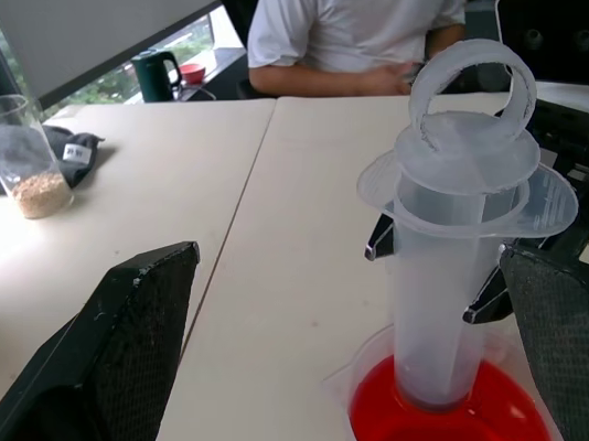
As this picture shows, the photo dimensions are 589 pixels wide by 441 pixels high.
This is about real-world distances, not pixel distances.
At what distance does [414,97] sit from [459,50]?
15 mm

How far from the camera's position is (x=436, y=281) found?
5.26 inches

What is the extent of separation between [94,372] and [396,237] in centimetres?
10.2

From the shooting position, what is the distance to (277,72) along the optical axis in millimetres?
960

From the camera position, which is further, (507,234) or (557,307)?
(507,234)

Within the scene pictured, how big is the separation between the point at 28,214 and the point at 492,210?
493 mm

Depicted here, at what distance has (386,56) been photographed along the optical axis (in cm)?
97.8

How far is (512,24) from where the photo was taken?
158 mm

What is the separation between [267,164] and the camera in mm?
535

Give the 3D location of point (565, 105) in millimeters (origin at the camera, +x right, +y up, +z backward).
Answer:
(111, 47, -174)

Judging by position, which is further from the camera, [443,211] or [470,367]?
[470,367]

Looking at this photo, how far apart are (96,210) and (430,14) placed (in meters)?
0.856

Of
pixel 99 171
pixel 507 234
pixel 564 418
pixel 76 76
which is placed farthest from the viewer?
pixel 76 76

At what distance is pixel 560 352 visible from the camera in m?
0.074

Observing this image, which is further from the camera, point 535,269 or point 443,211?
point 443,211

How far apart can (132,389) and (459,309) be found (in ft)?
0.346

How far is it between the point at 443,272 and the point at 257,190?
37.6 centimetres

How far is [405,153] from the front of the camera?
0.119m

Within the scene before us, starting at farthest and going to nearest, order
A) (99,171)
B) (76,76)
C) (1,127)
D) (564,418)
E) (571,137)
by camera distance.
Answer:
1. (76,76)
2. (99,171)
3. (1,127)
4. (571,137)
5. (564,418)

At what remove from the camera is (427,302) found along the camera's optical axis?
0.142 metres

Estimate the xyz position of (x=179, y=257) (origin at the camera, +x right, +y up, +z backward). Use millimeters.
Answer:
(-24, -8, -93)

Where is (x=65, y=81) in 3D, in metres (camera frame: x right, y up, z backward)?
(-0.508, 0.310, -0.971)

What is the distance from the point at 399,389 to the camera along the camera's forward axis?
7.75 inches
